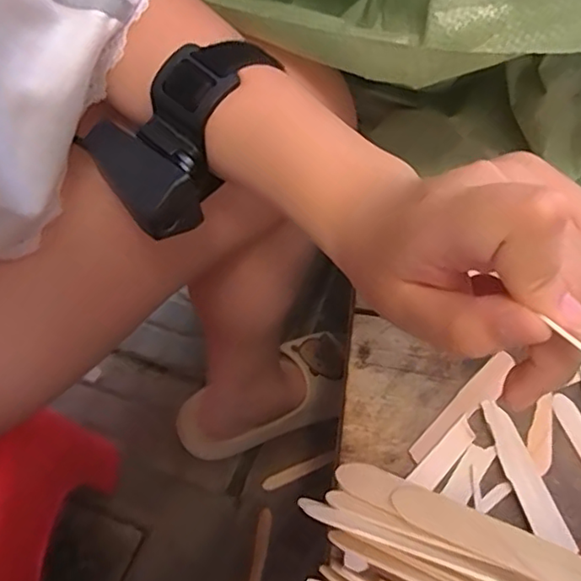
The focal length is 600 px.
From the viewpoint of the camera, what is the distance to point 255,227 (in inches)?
15.33

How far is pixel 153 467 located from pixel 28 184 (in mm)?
480

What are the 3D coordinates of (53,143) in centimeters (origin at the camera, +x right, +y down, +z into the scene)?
(-12.1, -7.5, 31.5)

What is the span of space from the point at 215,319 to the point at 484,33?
1.057 feet

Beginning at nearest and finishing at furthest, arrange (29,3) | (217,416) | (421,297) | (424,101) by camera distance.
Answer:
1. (421,297)
2. (29,3)
3. (424,101)
4. (217,416)

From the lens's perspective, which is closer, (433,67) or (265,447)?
(433,67)

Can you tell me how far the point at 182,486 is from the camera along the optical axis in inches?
28.01

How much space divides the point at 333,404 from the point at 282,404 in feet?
0.224

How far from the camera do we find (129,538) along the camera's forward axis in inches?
26.81

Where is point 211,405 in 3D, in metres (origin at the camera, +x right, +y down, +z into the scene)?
(-0.090, 0.131, 0.692)

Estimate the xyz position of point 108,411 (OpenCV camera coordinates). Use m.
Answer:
(-0.228, 0.153, 0.769)

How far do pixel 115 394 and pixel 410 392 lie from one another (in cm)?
53.0

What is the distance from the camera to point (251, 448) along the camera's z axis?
2.357 ft

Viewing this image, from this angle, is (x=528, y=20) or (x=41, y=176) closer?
(x=528, y=20)

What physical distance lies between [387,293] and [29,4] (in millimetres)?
209

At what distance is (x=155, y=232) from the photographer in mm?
298

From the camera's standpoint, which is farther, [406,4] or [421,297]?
[406,4]

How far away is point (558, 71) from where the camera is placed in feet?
1.181

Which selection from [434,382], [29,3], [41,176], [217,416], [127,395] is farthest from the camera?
[127,395]

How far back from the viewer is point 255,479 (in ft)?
2.352

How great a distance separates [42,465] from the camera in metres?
0.535

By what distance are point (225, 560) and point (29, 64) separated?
56.1 centimetres

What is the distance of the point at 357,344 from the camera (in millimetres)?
368
